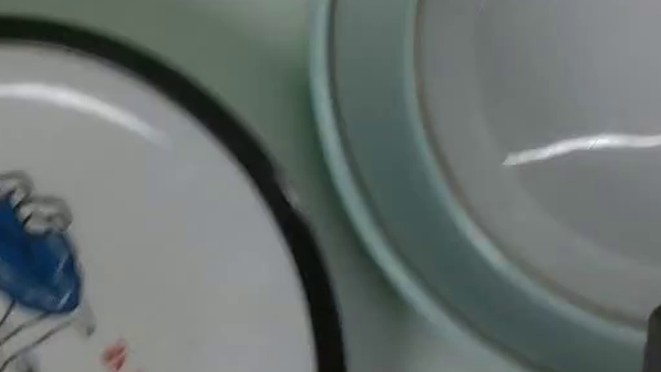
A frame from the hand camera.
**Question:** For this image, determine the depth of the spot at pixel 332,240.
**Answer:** about 30.1 cm

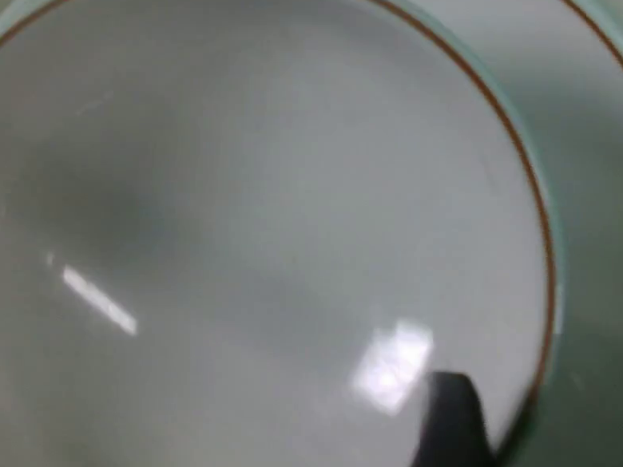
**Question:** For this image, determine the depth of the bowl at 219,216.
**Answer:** about 17.9 cm

